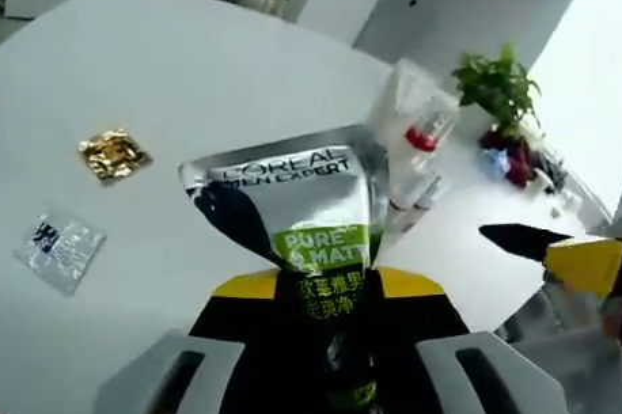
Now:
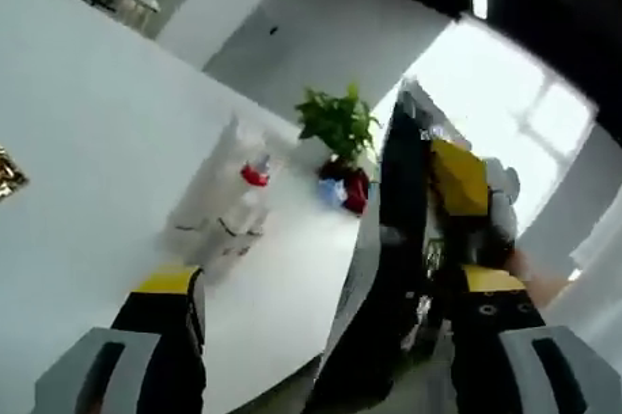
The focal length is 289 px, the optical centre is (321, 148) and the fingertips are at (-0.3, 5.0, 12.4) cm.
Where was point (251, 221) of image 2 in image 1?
[419, 193]
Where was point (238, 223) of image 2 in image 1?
[403, 195]
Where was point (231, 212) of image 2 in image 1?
[395, 182]
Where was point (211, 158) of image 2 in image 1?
[366, 123]
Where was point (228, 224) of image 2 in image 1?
[392, 196]
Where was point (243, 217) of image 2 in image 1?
[409, 188]
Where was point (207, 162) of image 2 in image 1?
[361, 128]
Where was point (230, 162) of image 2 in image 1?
[391, 125]
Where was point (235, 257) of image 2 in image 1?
[398, 234]
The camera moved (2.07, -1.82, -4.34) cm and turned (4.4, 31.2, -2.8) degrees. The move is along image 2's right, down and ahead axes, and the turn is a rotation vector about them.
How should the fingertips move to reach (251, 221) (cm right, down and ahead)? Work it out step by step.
Same point in image 1: (419, 193)
Lens distortion: small
With the camera's turn undone = (419, 193) rotated by (-4.4, -31.2, 2.8) degrees = (254, 216)
Parallax in y = 216 - 221 = -5 px, too small to triangulate
Depth by eye ~ 29.8 cm
Right of the camera ~ -7.5 cm
Down from the camera ~ 7.9 cm
From the fingertips = (right, down, depth) - fingertips = (-7.5, 7.9, 29.8) - (-0.3, 5.0, 12.4) = (-7.2, 2.9, 17.4) cm
Between the fingers? no
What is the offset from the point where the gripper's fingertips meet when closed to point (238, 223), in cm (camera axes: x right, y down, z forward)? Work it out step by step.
Same point in image 1: (403, 195)
Lens distortion: small
With the camera's turn undone = (403, 195) rotated by (-4.4, -31.2, 2.8) degrees = (239, 219)
Parallax in y = 219 - 223 = -4 px, too small to triangulate
Depth by eye ~ 28.3 cm
Right of the camera ~ -8.6 cm
Down from the camera ~ 7.7 cm
From the fingertips = (right, down, depth) - fingertips = (-8.6, 7.7, 28.3) - (-0.3, 5.0, 12.4) = (-8.3, 2.7, 15.9) cm
Between the fingers? no
